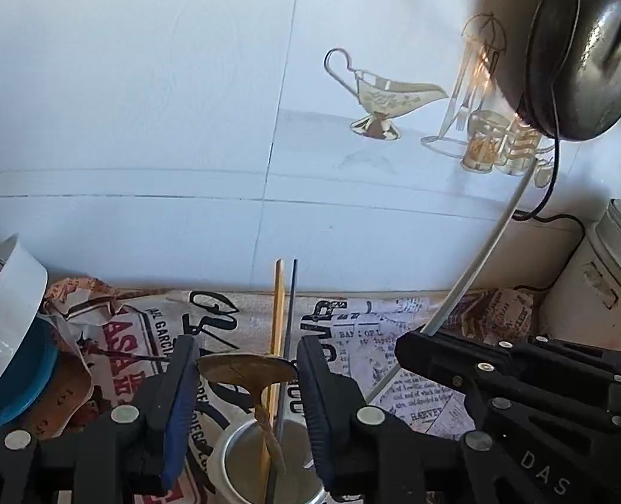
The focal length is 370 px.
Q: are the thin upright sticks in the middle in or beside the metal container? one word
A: in
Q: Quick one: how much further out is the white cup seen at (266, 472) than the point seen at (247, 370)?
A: ~139 millimetres
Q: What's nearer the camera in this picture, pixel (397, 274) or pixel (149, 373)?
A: pixel (149, 373)
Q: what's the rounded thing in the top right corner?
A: dark metal pan or pot
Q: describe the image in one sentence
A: A black two-finger gripper holds a brown object above a round metal container with thin sticks in it, on a surface covered in newspaper-style print, with a pale decorated wall behind.
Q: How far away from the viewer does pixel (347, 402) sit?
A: ~88 millimetres
